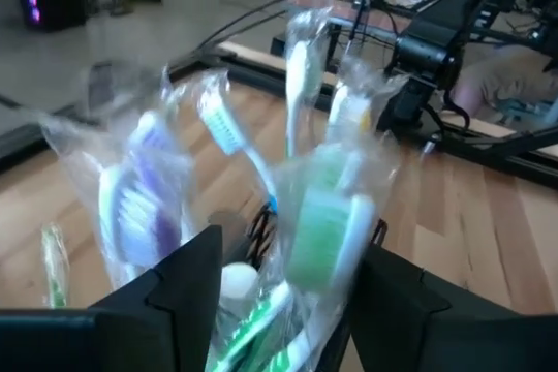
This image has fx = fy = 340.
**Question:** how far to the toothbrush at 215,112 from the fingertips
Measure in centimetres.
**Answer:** 8.8 cm.

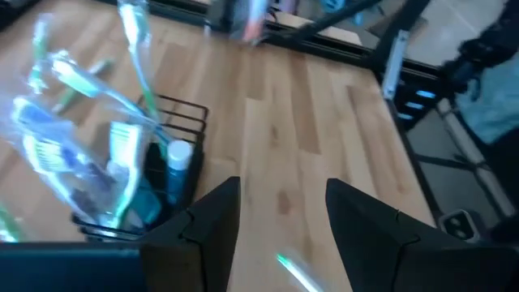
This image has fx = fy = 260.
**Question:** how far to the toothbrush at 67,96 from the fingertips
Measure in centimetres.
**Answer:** 40.3 cm.

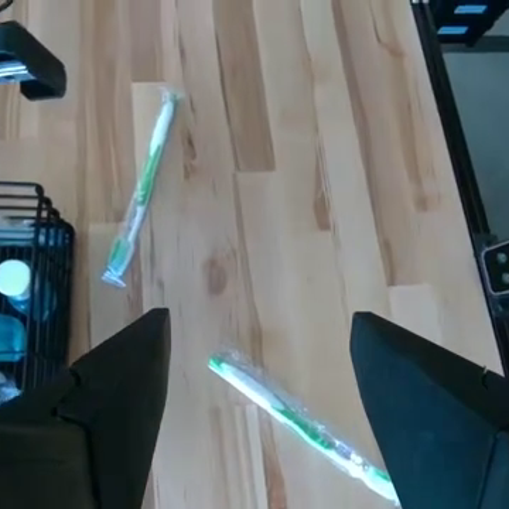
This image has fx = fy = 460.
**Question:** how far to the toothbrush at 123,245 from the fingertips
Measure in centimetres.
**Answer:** 29.8 cm.

